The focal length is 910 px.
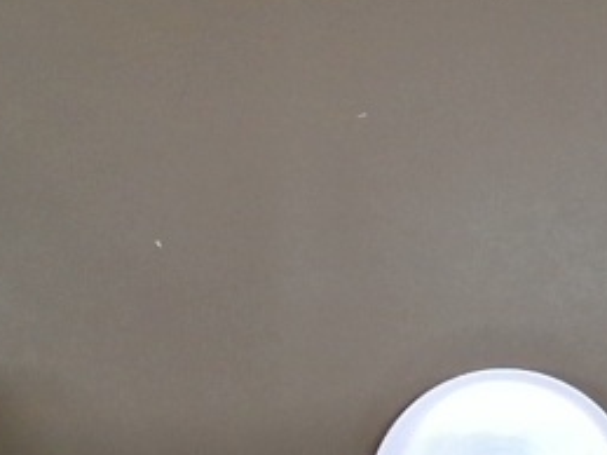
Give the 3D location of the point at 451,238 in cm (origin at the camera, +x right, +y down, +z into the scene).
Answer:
(10.3, 0.7, 62.6)

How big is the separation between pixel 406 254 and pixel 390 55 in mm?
142

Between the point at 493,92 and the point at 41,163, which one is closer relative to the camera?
the point at 493,92

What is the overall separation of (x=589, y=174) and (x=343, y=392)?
22.9 centimetres

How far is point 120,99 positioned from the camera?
2.223 feet

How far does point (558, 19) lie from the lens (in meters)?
0.632

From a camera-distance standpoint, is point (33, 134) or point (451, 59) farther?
point (33, 134)

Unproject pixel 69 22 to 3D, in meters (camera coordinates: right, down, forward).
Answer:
(-0.164, -0.146, 0.691)

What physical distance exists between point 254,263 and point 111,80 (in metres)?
0.167

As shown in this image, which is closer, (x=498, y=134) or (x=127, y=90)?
(x=498, y=134)

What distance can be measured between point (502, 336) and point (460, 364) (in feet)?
0.115

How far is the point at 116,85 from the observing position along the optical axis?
679 mm

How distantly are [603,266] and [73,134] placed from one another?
0.384 metres

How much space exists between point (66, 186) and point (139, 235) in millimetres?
63

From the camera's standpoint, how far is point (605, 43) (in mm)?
624

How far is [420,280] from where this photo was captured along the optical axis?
62.6 centimetres

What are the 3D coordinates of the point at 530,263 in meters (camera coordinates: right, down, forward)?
(0.158, 0.025, 0.614)

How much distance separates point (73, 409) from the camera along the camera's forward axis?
25.80 inches

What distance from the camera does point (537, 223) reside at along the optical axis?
2.024 feet

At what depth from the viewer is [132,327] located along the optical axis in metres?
0.656

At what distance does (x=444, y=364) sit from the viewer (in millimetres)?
616
